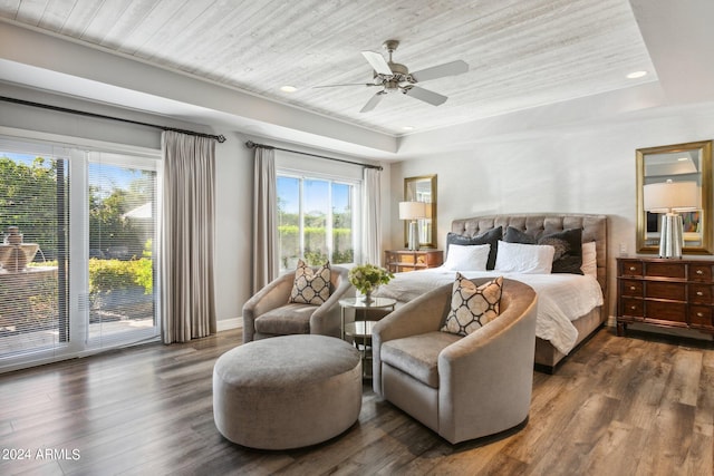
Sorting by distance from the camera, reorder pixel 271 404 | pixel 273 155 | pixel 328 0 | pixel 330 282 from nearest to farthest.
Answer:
pixel 271 404
pixel 328 0
pixel 330 282
pixel 273 155

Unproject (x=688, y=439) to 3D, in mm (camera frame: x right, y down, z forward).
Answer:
(1981, 1205, 2316)

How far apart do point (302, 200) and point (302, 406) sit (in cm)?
427

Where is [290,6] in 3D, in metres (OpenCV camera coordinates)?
(-0.47, -1.63, 2.72)

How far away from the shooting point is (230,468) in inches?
81.2

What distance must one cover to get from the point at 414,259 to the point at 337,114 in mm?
2687

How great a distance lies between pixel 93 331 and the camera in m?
4.00

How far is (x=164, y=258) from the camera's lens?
4.33 metres

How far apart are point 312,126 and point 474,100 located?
6.92 ft

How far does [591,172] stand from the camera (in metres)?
5.08

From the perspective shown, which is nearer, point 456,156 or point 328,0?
point 328,0

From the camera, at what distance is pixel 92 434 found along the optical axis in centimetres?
243

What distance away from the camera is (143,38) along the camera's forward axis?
3180mm

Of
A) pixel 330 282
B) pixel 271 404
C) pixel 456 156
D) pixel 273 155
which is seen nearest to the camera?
pixel 271 404

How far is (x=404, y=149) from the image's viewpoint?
6539 millimetres

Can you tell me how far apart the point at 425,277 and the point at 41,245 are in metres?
3.86

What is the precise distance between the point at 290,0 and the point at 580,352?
413cm

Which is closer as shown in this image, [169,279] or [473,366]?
[473,366]

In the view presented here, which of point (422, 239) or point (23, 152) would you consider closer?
point (23, 152)

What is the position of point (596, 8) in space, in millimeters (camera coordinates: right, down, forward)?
(1699, -1632, 2756)

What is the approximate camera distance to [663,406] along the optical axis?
2752 mm

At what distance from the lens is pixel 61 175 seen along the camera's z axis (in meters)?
3.78

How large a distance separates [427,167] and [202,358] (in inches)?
188
